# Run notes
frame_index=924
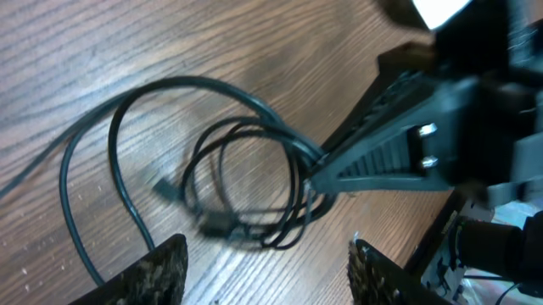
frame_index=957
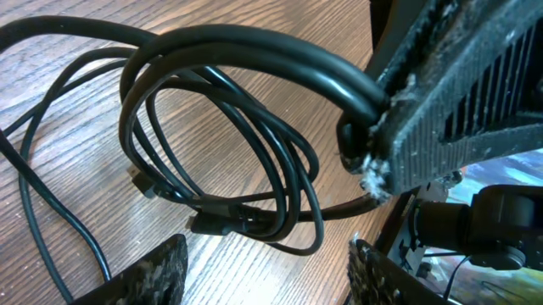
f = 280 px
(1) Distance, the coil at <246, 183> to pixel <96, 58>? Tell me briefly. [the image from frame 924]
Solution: Straight-line distance, the coil at <246, 183> to pixel <96, 58>: 15.4cm.
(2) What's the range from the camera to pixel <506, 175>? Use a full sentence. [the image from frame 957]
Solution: The z-distance from the camera to pixel <506, 175> is 88.0cm.
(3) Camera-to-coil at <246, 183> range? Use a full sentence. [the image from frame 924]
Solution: In camera coordinates, the coil at <246, 183> has a depth of 25.6cm.
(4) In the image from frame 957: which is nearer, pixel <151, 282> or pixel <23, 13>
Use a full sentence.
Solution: For pixel <151, 282> versus pixel <23, 13>, closer to the camera is pixel <151, 282>.
